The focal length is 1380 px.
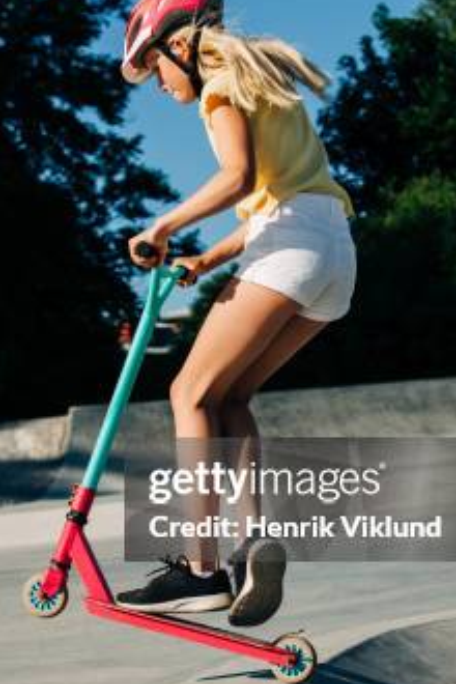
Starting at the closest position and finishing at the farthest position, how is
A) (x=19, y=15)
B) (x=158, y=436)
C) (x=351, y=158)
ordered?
(x=158, y=436) < (x=19, y=15) < (x=351, y=158)

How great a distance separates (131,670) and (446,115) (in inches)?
1833

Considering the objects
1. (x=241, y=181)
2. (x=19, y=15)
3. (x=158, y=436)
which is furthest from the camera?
(x=19, y=15)

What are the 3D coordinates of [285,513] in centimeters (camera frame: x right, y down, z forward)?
(17, 51, 416)

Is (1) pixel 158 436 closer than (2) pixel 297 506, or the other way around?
(2) pixel 297 506

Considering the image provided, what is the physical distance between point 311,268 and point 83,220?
27.7 m

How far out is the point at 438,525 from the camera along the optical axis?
9650 millimetres

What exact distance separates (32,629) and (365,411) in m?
11.6

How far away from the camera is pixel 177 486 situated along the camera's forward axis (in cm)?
403

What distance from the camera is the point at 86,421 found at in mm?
14858

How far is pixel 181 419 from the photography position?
158 inches

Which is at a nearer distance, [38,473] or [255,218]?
[255,218]

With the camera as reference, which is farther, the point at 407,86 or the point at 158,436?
the point at 407,86

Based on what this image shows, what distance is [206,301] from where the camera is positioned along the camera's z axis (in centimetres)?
2850

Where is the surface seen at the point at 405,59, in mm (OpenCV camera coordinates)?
(6766, -10800, 52368)

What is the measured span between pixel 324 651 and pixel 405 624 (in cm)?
66

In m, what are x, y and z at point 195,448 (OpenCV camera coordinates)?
(-0.09, 0.31, 3.98)

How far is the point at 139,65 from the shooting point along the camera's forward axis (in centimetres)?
418

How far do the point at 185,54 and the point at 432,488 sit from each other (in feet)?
27.0

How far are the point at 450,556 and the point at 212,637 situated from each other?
600cm

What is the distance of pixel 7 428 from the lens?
710 inches

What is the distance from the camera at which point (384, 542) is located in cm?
947

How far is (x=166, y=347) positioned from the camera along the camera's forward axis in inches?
1471
